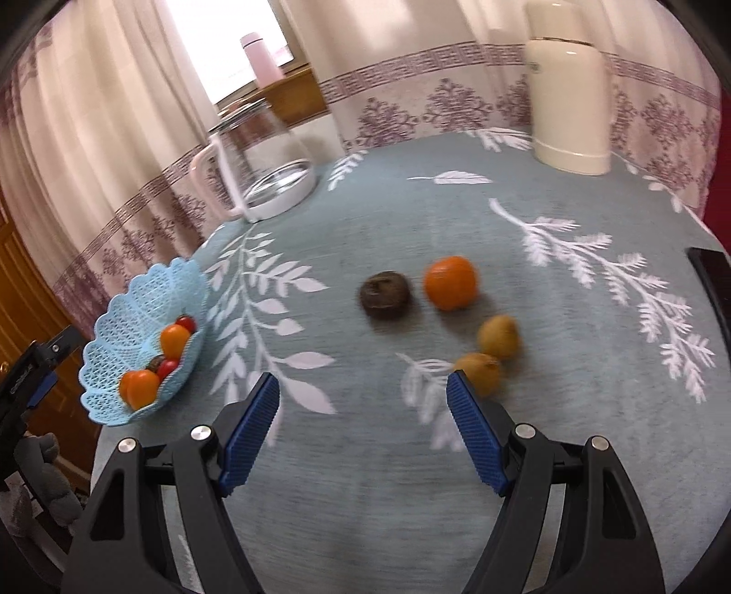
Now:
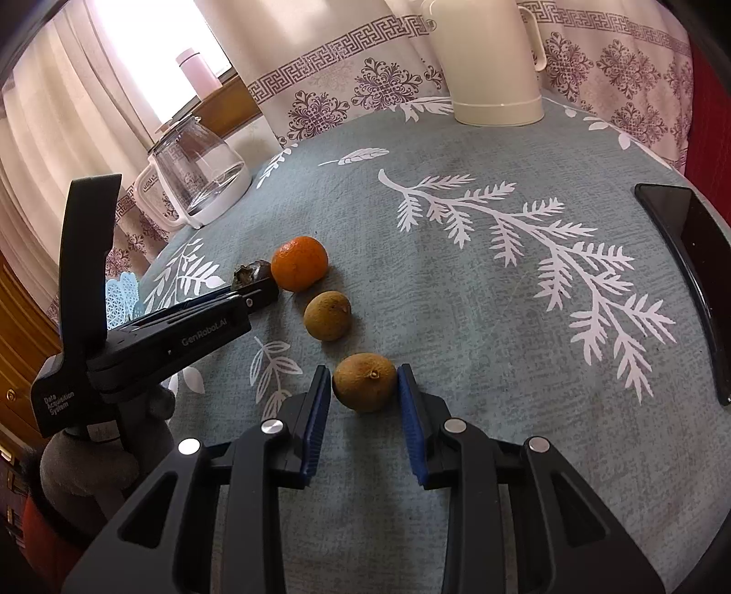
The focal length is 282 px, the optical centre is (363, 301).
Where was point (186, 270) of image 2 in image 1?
[255, 266]
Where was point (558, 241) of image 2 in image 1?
[647, 290]
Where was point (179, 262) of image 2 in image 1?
[240, 256]
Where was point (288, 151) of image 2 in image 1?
[358, 157]
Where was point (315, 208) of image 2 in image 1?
[429, 225]
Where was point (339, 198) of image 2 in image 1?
[455, 219]
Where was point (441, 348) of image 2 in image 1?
[592, 368]
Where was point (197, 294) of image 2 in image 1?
[284, 295]
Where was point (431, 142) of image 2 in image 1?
[526, 179]
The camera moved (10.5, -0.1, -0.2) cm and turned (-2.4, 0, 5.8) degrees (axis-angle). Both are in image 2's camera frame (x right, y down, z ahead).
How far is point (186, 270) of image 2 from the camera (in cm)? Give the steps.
Same point in image 1: (255, 266)
Lens distortion: too large to triangulate
Depth by eye ≈ 33.1 cm
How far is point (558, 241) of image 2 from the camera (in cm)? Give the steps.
Same point in image 1: (647, 290)
Lens distortion: too large to triangulate
Depth by eye ≈ 13.5 cm
